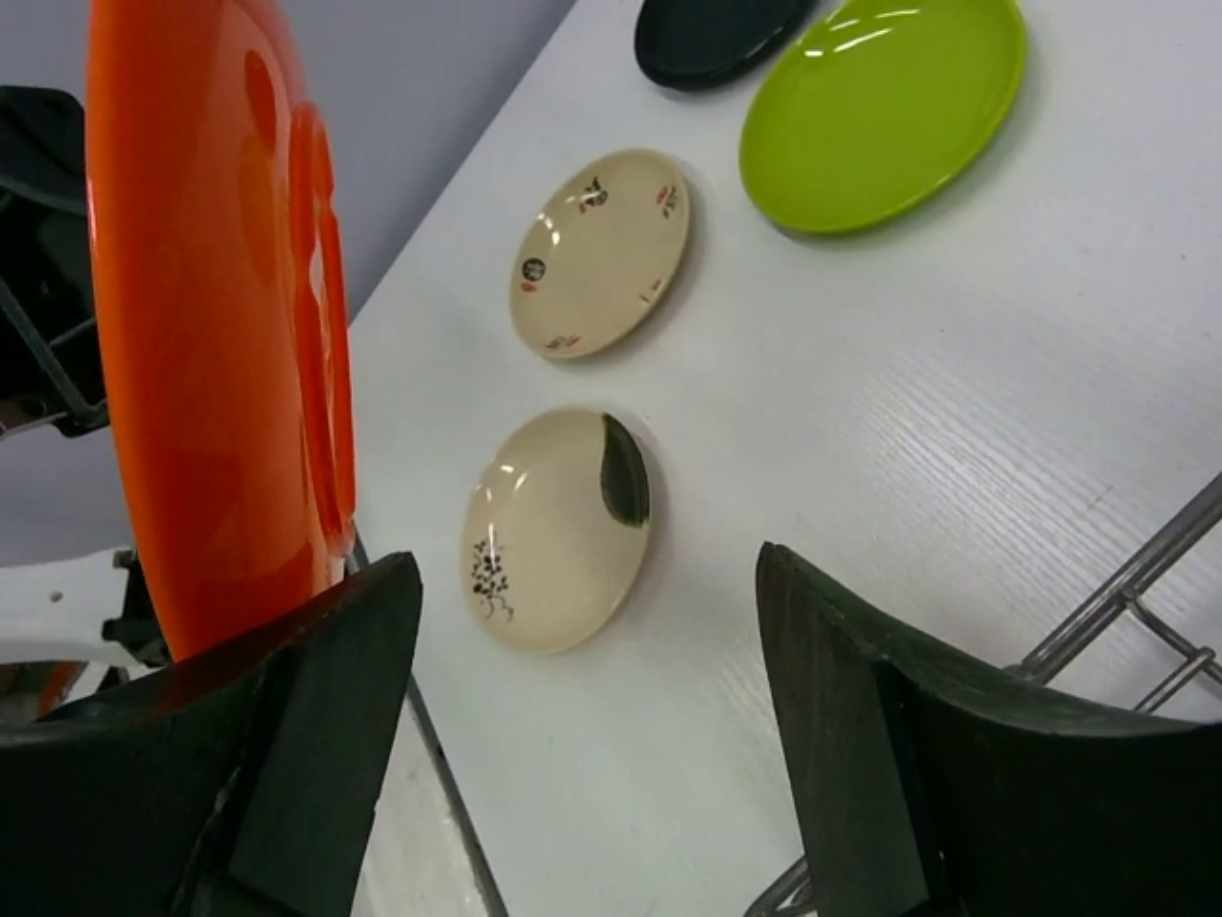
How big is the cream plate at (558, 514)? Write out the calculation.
Real span ≈ 14.8 cm
Opposite edges: (503, 638), (613, 418)
Span in pixels = √((613 − 503)² + (638 − 418)²) = 246 px
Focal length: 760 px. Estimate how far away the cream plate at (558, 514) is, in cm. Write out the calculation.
Distance from the camera = focal length × real span / span in pixels = 760 × 14.8 / 246 = 45.7 cm
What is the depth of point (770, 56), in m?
0.463
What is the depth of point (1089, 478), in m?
0.290
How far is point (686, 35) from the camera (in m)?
0.509
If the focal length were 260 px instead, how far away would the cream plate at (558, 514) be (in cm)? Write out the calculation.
Distance from the camera = focal length × real span / span in pixels = 260 × 14.8 / 246 = 15.6 cm
